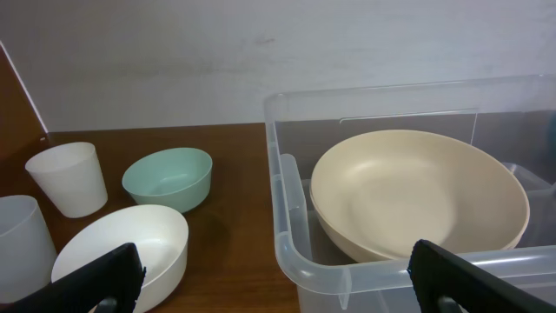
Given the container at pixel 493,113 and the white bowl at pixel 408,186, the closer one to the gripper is the white bowl.
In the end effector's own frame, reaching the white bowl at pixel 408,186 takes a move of 163 millimeters to the right, 116 millimeters down and 231 millimeters forward.
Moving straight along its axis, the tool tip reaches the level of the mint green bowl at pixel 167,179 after 301 millimeters.
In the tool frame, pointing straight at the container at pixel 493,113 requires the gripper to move down.
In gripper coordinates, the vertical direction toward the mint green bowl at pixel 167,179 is down.
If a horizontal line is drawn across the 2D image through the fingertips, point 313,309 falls below it.
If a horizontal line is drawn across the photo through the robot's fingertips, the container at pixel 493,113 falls above it.
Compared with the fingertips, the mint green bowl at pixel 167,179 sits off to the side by 172 millimeters to the left.
